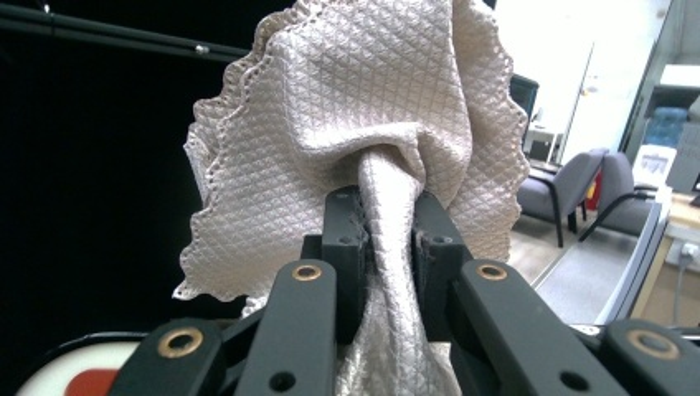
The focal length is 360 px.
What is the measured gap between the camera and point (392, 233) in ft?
0.28

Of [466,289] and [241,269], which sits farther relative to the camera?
[241,269]

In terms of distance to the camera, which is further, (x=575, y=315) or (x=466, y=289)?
(x=575, y=315)

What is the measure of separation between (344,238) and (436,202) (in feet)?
0.10

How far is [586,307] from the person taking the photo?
1871 mm

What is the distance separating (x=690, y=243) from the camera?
1079mm

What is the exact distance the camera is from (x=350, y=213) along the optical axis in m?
0.09

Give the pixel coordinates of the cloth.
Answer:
(364,124)

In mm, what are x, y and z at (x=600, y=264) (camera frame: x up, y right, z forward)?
(-456, 1702, 2415)

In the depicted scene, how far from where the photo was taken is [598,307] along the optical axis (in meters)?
1.88

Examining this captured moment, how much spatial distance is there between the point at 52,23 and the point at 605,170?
3.28 metres

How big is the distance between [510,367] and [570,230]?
3453 millimetres

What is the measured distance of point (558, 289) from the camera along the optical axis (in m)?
2.04

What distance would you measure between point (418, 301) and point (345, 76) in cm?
6.0

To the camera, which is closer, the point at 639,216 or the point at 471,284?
the point at 471,284

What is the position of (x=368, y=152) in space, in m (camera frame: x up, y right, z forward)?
(0.012, 0.005, 0.095)

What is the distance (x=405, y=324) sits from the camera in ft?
0.25

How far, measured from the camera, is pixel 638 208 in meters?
2.63
